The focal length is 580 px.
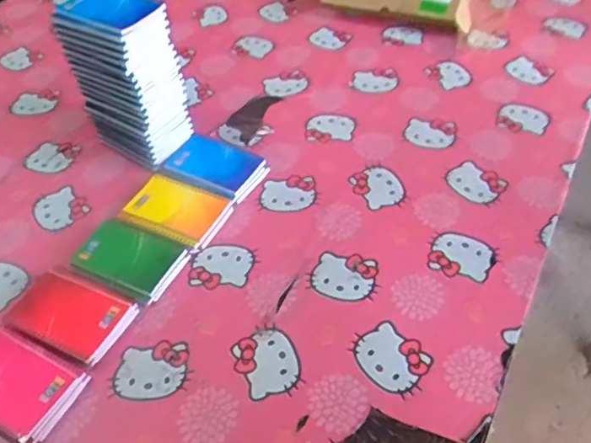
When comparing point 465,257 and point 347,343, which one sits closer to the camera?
point 347,343

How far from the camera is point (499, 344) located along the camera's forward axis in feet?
2.227

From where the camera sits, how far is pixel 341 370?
659mm

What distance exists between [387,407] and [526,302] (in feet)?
0.772

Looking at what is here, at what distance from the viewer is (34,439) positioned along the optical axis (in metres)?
0.605

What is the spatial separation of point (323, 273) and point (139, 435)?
296 millimetres

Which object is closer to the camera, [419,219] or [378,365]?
[378,365]

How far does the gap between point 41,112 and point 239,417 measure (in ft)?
2.282

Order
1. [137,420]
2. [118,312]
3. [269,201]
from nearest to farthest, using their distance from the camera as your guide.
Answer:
[137,420] < [118,312] < [269,201]

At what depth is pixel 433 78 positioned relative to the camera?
1.053m

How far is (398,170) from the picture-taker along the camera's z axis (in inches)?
34.91

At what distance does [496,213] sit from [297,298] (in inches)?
12.72

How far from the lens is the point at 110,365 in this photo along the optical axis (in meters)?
0.671

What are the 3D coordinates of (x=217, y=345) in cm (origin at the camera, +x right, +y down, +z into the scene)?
(-9.2, 14.7, 68.5)

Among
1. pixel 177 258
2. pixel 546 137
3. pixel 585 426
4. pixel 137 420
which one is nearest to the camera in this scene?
pixel 137 420

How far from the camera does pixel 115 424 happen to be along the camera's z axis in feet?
2.044

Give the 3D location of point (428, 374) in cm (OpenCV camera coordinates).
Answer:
(15.0, 17.2, 65.6)

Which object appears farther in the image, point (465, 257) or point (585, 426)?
point (585, 426)

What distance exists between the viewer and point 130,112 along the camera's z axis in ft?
2.714

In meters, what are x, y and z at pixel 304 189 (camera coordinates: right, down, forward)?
(0.014, -0.047, 0.864)

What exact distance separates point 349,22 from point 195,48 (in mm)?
317

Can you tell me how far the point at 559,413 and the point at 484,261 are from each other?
3.616ft

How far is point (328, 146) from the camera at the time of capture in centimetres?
93.8
